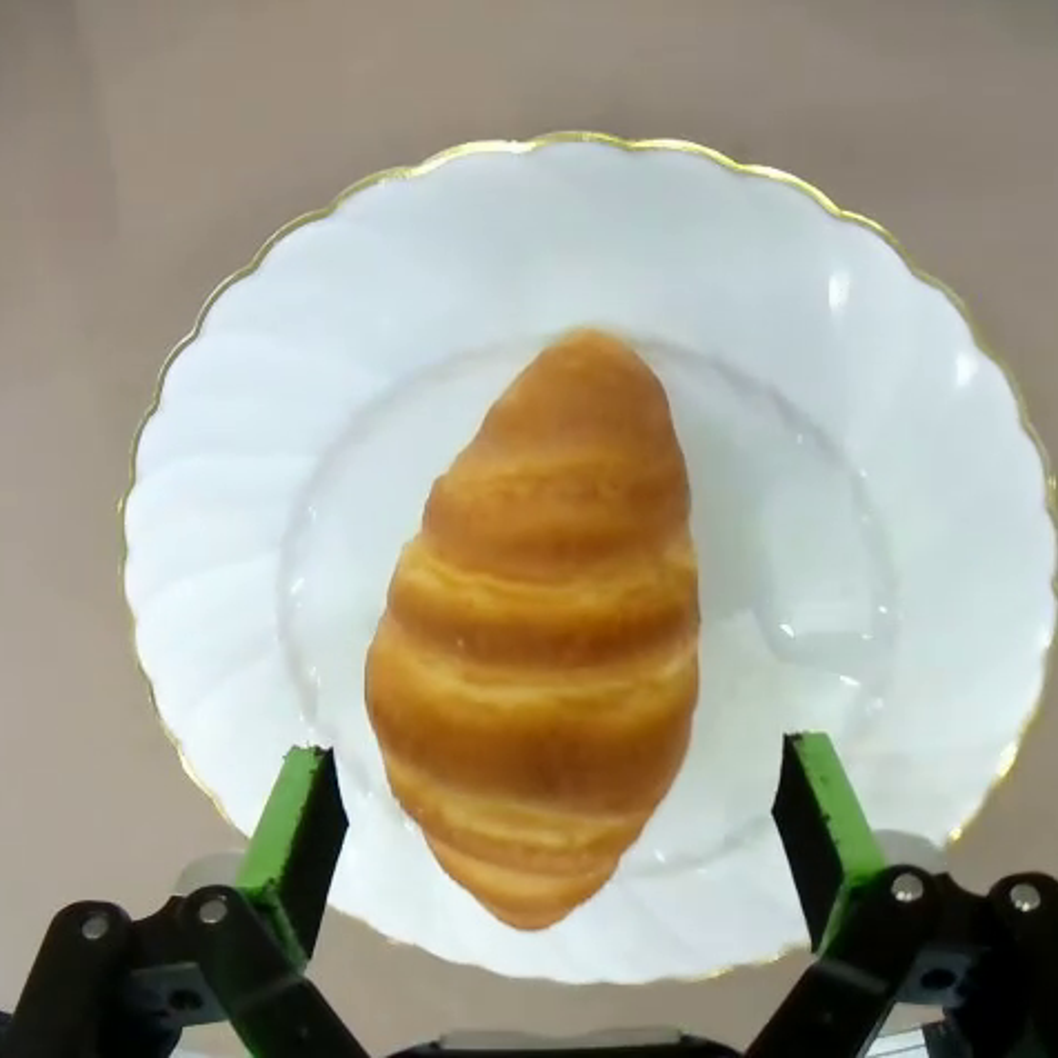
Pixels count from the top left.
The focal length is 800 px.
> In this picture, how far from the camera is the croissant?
0.142 metres
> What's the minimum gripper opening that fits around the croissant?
0.063 metres
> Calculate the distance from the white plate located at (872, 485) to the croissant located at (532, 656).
0.078 metres
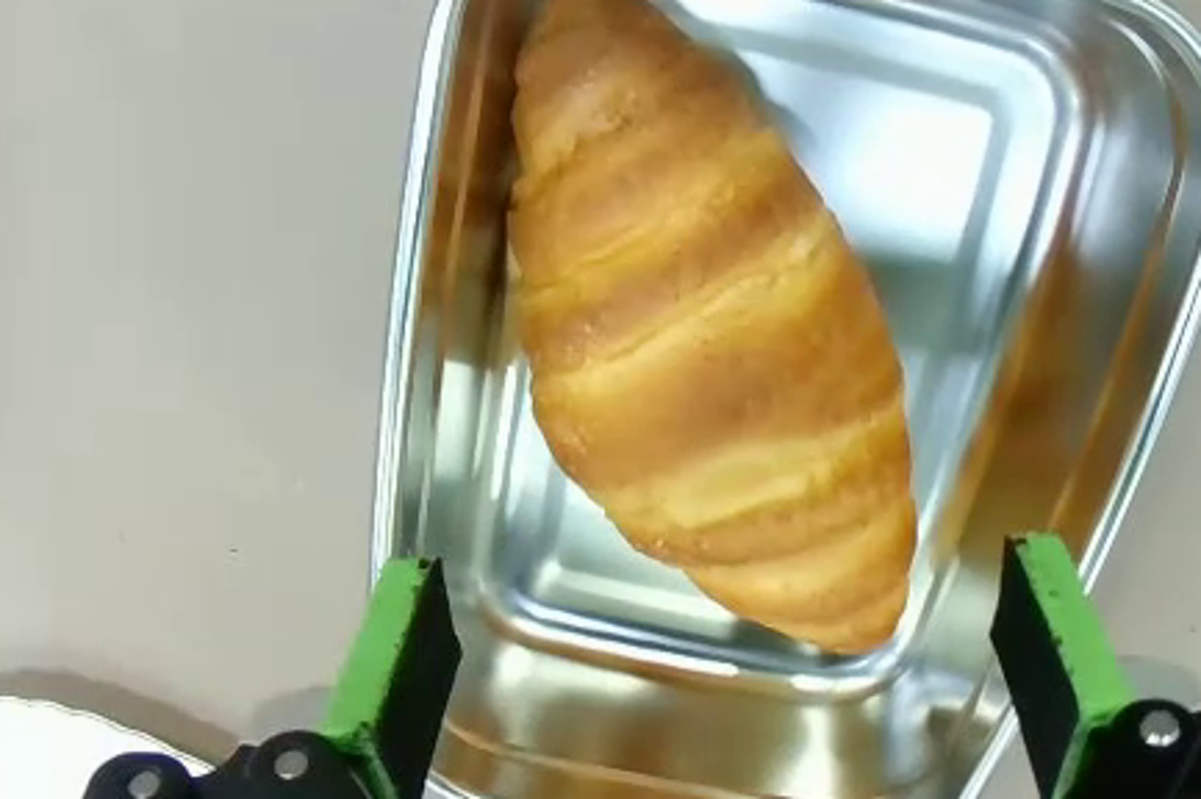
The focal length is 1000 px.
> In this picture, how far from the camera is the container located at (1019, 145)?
0.192 metres
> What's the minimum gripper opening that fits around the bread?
0.063 metres
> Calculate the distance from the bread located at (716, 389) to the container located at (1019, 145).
0.082 metres
